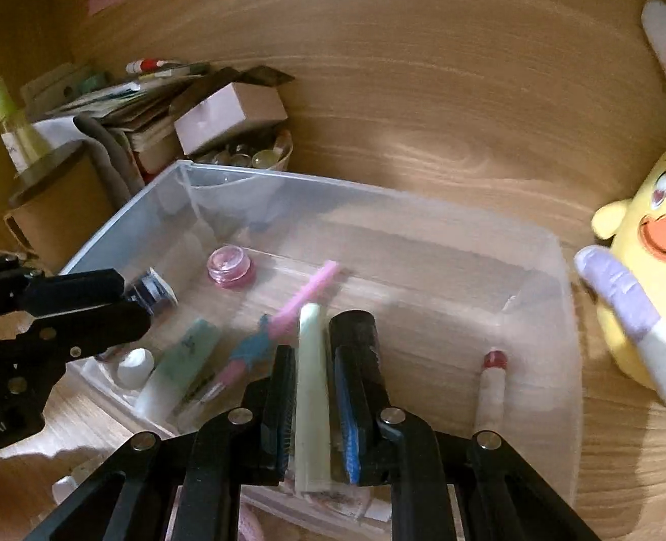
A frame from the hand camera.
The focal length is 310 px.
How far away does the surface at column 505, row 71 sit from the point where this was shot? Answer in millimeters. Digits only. 175
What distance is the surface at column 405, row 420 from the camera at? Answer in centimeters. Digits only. 7.8
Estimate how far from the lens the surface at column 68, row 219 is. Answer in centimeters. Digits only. 17.9
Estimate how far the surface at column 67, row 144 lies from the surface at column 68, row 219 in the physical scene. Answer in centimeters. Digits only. 7.5
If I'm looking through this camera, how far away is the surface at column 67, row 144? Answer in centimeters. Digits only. 18.3
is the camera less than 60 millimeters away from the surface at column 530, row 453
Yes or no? No.
